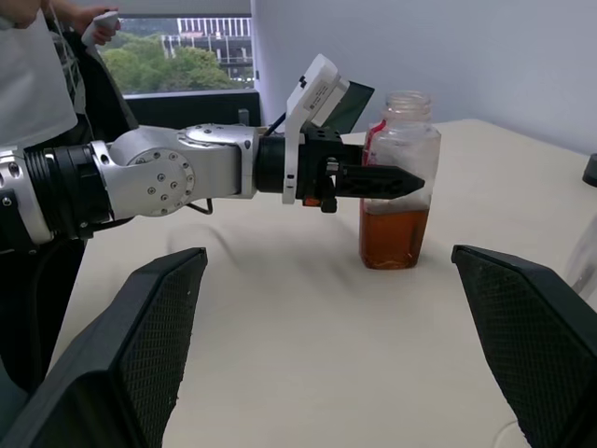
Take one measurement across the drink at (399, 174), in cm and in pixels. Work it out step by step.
Actual span ≈ 16.6 cm
Edges: (391, 268), (407, 92)
Apparent span = sqrt((407 - 391)^2 + (268 - 92)^2) = 177 px
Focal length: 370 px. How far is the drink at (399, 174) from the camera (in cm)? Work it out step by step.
Distance = focal length * actual span / apparent span = 370 * 16.6 / 177 = 34.7 cm
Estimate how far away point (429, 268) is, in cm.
37.2
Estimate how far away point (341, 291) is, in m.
0.344
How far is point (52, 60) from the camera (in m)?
0.883
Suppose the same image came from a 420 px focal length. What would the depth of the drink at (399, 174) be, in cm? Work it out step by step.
Distance = focal length * actual span / apparent span = 420 * 16.6 / 177 = 39.4 cm
